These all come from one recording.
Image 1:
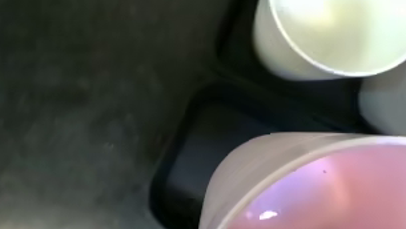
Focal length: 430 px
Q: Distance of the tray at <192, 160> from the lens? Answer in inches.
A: 10.6
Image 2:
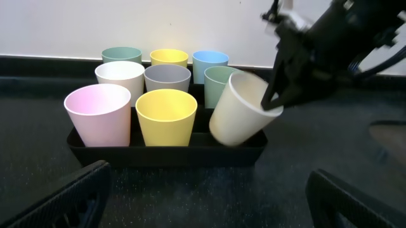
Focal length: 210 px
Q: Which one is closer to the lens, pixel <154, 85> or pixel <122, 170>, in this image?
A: pixel <122, 170>
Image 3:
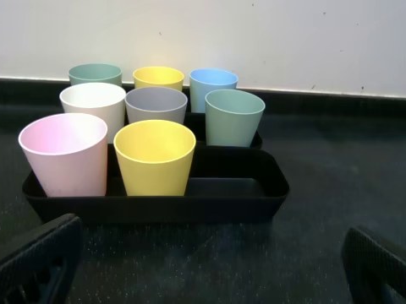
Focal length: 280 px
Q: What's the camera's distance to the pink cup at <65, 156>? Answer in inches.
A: 9.0
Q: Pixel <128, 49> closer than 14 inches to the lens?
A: No.
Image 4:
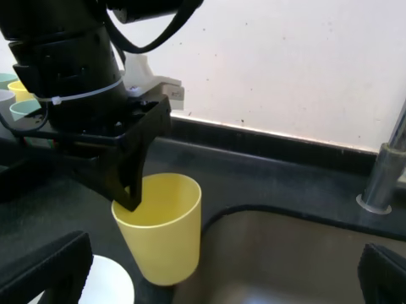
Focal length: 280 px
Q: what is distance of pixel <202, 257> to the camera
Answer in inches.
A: 12.2
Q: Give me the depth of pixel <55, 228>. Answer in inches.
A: 12.6
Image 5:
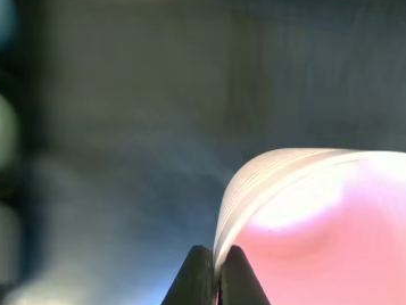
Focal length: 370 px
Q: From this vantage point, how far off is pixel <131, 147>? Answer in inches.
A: 12.7
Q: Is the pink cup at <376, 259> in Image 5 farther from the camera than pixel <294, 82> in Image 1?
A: No.
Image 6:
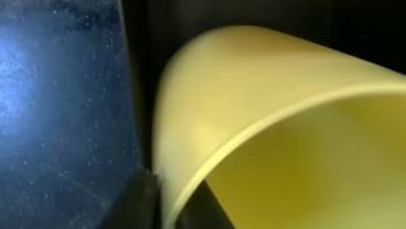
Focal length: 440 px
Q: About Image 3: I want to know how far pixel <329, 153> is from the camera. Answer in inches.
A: 18.2
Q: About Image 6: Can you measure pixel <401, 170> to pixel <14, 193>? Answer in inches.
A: 5.7
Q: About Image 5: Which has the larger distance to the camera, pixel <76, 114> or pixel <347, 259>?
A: pixel <76, 114>
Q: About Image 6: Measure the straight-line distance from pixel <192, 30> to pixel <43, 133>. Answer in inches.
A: 2.9
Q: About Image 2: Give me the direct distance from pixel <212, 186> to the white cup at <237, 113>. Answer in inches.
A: 4.0
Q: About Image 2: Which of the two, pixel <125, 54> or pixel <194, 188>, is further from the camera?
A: pixel <125, 54>
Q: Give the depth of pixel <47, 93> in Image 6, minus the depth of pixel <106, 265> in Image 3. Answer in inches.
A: -3.0
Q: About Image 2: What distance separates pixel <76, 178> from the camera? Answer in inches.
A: 3.1
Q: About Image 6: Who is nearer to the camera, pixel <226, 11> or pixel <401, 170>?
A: pixel <401, 170>
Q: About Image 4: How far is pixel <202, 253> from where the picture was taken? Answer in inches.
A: 12.4
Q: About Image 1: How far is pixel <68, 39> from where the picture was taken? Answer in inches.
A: 10.7
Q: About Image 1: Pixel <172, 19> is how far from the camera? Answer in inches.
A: 11.1
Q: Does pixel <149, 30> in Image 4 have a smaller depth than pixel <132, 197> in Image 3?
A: No.
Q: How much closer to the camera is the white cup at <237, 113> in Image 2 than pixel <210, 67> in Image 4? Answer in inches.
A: 8.9
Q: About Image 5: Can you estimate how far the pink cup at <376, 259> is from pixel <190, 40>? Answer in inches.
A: 10.6
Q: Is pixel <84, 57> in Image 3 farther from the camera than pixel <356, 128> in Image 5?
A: Yes.
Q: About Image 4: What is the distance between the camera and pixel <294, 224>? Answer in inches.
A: 14.1
